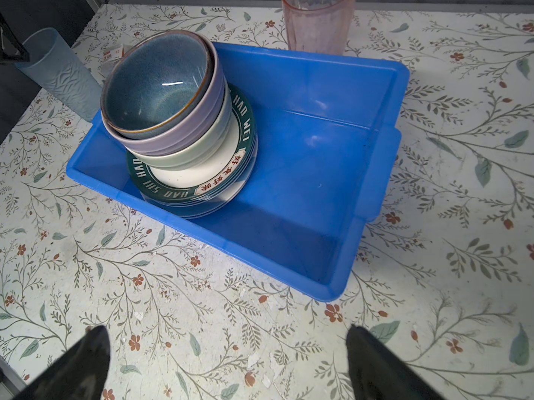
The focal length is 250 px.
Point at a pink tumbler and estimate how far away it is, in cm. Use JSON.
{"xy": [318, 14], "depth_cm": 26.9}
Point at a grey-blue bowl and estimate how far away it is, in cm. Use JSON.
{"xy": [155, 86], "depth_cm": 35.5}
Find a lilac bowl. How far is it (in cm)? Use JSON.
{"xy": [194, 133], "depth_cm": 27.8}
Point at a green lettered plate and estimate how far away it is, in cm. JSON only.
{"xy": [179, 195], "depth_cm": 34.0}
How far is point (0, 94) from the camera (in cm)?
59.3
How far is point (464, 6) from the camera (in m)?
0.391
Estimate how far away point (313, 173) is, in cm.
34.2
